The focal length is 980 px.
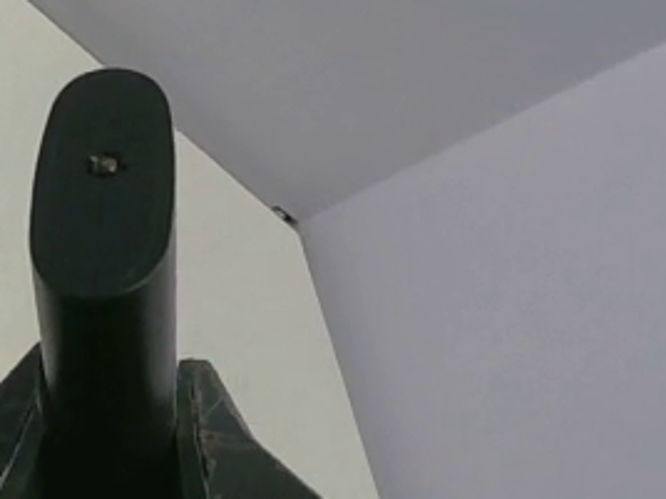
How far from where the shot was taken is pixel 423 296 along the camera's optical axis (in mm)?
1016

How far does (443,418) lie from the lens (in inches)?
37.62

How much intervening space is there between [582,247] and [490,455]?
214mm

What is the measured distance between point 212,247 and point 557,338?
0.338 meters

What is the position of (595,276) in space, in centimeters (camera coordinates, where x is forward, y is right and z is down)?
(95.1, 23.5, 2.6)

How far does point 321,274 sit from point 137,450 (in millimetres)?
976

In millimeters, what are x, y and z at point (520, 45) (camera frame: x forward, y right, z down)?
(961, 171, -190)

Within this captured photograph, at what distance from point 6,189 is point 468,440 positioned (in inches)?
21.40

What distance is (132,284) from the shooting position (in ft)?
0.276

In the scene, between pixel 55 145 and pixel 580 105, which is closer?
pixel 55 145

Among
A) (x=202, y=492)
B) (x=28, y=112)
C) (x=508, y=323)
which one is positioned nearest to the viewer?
(x=202, y=492)

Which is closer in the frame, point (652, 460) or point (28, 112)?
point (28, 112)

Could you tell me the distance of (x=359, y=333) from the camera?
3.376ft

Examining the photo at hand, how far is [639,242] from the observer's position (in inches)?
37.26

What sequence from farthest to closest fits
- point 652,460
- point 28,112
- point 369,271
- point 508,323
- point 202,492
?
point 369,271, point 508,323, point 652,460, point 28,112, point 202,492

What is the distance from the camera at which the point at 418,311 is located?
1012mm

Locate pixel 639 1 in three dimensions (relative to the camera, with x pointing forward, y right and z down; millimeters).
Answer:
(951, 274, -226)

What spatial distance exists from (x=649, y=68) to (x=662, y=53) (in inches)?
0.70

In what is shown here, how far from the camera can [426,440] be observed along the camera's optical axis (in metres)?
0.954

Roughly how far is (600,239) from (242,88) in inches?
14.21

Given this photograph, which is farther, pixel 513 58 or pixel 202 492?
pixel 513 58

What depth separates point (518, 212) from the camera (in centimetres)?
101.0

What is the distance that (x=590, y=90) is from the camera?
1029mm
